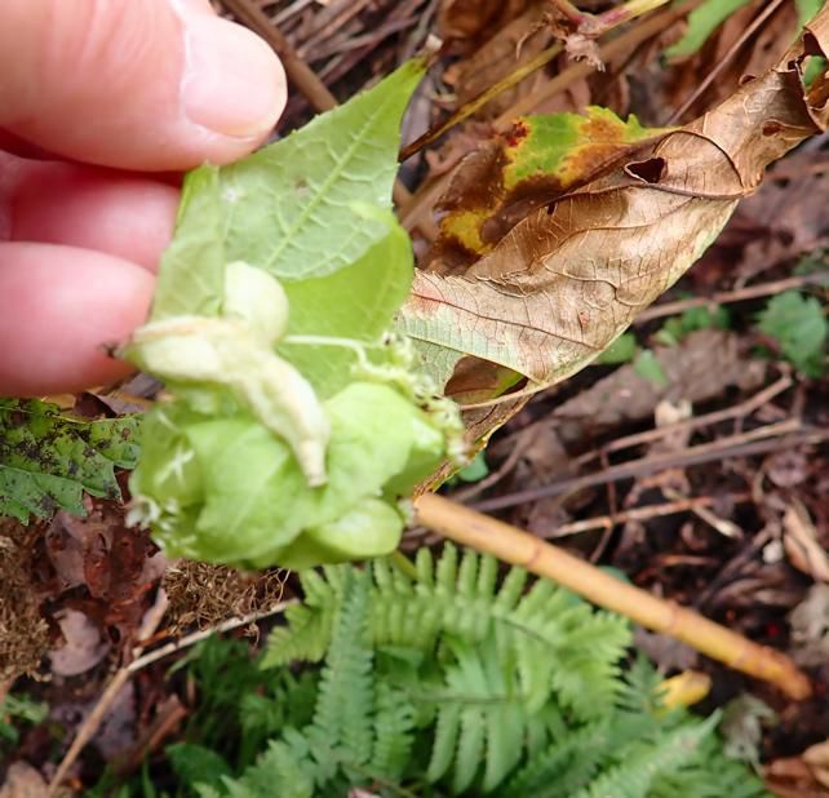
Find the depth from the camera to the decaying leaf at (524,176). 236 mm
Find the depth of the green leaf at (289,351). 171 mm
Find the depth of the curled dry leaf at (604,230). 218 mm
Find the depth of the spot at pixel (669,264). 222 mm
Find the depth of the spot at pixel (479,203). 237 mm
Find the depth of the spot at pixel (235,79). 192 mm
